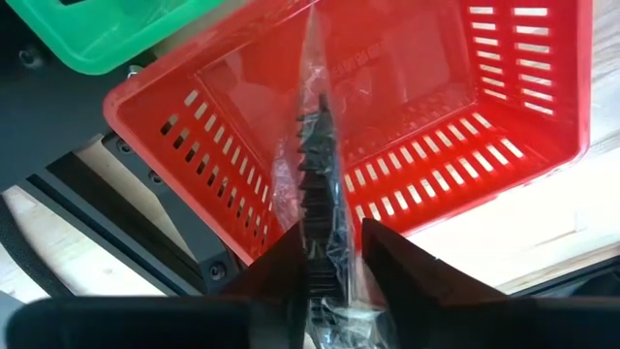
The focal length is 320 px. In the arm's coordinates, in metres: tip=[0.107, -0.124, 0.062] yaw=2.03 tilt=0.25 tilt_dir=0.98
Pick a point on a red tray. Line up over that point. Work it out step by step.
Red tray: pixel (459, 73)
Spot straight below the gripper: (340, 232)
Offset right in the picture ≈ 0.078 m
Offset up in the picture ≈ 0.033 m
Picture right, in the arm's axes = (cos(yaw), sin(yaw)) = (cos(2.03), sin(2.03)) = (-0.443, 0.896)
Picture up, in the arm's axes = (-sin(yaw), cos(yaw)) = (-0.896, -0.443)
Move = offset right * picture right + offset up * picture up = 0.078 * (-0.443, 0.896) + 0.033 * (-0.896, -0.443) = (-0.064, 0.055) m
New position = tip + move = (0.107, -0.124) + (-0.064, 0.055) = (0.043, -0.069) m
Distance to move = sqrt((-0.064)^2 + 0.055^2) = 0.084 m
Lined up to begin with (within 0.02 m)? 0.084 >= 0.02, so no
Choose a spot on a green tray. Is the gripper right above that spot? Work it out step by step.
Green tray: pixel (95, 32)
Spot straight below the gripper: (340, 232)
Offset right in the picture ≈ -0.075 m
Offset up in the picture ≈ 0.060 m
Picture right, in the arm's axes = (cos(yaw), sin(yaw)) = (cos(2.03), sin(2.03)) = (-0.443, 0.896)
Picture up, in the arm's axes = (-sin(yaw), cos(yaw)) = (-0.896, -0.443)
Move = offset right * picture right + offset up * picture up = -0.075 * (-0.443, 0.896) + 0.060 * (-0.896, -0.443) = (-0.021, -0.094) m
New position = tip + move = (0.107, -0.124) + (-0.021, -0.094) = (0.086, -0.218) m
Distance to move = sqrt((-0.021)^2 + (-0.094)^2) = 0.096 m
Lined up (within 0.02 m)? 0.096 >= 0.02, so no
